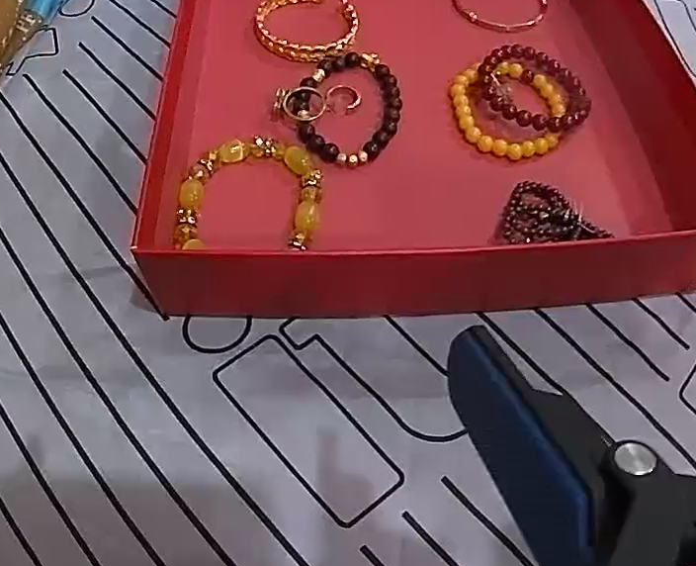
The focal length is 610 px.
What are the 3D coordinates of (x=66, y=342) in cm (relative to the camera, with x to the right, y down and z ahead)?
(-10.8, 2.7, 22.0)

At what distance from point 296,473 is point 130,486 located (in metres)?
0.058

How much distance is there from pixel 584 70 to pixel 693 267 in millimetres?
140

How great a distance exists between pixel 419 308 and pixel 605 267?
0.238 feet

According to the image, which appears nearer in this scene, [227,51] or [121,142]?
[121,142]

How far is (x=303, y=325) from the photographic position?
0.234 m

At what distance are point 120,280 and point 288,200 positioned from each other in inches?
3.09

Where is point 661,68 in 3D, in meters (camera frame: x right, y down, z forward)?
(0.163, -0.094, 0.263)

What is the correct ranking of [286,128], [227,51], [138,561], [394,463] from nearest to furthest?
1. [138,561]
2. [394,463]
3. [286,128]
4. [227,51]

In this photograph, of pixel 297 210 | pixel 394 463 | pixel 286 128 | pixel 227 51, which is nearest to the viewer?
pixel 394 463

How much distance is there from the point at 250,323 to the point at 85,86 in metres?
0.161

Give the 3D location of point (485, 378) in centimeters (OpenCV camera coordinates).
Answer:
(2.5, 1.7, 10.7)

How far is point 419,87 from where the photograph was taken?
0.971 ft

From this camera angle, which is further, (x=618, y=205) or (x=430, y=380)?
(x=618, y=205)

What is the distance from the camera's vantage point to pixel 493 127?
0.938ft

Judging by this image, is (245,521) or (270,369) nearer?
(245,521)

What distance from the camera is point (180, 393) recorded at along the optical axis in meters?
0.216

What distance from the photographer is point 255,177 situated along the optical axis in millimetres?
263

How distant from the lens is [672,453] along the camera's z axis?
214 mm

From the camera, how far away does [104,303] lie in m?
0.229

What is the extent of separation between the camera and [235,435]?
0.211 meters

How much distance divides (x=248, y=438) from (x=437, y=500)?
0.071 m

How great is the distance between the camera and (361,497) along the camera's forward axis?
0.672 feet
